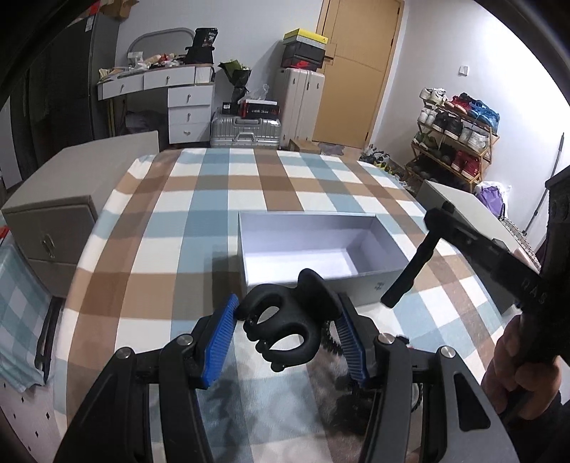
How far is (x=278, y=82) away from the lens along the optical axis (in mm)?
1504

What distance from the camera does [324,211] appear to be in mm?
380

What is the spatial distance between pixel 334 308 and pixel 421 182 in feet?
5.844

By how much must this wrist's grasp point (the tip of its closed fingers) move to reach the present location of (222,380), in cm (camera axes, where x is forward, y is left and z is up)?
(2.9, 5.5, -8.5)

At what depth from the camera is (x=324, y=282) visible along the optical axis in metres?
0.102

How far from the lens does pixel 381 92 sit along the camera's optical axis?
1843 mm

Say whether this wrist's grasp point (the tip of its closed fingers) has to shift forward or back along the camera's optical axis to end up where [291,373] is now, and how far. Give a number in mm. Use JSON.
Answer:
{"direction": "forward", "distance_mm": 46}

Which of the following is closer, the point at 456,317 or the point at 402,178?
the point at 456,317

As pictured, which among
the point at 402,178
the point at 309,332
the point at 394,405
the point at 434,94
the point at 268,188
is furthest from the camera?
the point at 402,178

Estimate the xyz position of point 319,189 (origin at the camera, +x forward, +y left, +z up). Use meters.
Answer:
(0.437, -0.069, 0.111)

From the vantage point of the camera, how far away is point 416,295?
267 millimetres

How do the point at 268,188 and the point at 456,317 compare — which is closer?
the point at 456,317

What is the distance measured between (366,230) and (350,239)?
27 millimetres

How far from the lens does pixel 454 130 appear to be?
1003 mm

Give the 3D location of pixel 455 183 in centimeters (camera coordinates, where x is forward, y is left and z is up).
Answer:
(119.9, -123.9, 43.8)

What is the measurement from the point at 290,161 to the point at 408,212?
0.313 metres

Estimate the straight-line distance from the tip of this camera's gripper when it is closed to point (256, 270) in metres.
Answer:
0.131

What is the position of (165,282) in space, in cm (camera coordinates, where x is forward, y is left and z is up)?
(22.2, 13.7, -4.4)

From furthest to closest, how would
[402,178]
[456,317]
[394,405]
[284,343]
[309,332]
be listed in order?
[402,178] → [456,317] → [284,343] → [309,332] → [394,405]

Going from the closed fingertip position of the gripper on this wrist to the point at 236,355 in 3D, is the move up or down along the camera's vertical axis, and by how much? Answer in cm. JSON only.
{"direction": "down", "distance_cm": 6.8}

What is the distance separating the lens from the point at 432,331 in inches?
8.82

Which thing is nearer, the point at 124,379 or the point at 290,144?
the point at 124,379

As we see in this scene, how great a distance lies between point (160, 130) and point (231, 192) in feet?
5.429

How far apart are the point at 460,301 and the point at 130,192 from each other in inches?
24.39

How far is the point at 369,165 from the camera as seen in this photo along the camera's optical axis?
0.635 m

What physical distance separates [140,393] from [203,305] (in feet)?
0.547

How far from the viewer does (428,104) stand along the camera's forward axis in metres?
1.205
